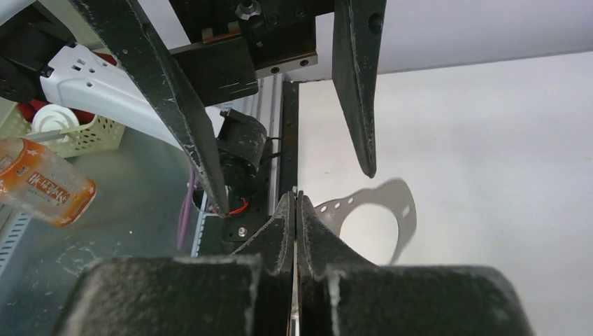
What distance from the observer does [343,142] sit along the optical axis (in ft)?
1.784

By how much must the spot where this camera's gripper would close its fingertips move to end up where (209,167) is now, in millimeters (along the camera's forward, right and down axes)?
(9, -46, -17)

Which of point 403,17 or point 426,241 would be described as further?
point 403,17

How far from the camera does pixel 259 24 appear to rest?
0.547ft

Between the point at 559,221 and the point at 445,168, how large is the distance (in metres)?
0.161

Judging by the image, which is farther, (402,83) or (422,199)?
(402,83)

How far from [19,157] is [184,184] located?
22.9 cm

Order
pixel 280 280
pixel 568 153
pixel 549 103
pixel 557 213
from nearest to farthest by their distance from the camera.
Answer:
pixel 280 280 < pixel 557 213 < pixel 568 153 < pixel 549 103

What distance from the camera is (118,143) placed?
616mm

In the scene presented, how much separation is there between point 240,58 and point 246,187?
12.33 inches

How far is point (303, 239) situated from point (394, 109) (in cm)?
52.6

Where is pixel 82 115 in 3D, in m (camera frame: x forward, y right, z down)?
(0.616, -0.448, -0.109)

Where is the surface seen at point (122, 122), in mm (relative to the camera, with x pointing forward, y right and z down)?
(372, -219, -57)

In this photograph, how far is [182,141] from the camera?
14.9 cm

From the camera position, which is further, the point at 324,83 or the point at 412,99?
the point at 324,83

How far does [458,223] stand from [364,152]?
0.341m

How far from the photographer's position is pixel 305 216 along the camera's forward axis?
11.2 cm

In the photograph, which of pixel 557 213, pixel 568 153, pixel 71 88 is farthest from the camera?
pixel 568 153

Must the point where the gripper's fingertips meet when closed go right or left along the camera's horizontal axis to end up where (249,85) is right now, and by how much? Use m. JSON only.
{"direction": "left", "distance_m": 0.030}

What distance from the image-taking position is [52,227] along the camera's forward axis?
53.1 cm

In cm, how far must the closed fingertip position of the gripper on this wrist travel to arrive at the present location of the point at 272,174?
37.9

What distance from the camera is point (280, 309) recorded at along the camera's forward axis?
5.0 centimetres

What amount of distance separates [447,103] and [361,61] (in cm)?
48.1

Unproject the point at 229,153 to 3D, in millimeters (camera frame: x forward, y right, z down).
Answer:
(386, -89, -18)

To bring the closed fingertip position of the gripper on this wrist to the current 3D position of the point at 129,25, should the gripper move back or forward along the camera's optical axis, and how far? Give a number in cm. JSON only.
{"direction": "back", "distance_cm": 2.8}

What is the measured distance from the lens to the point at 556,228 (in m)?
0.409

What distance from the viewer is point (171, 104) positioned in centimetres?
14.2
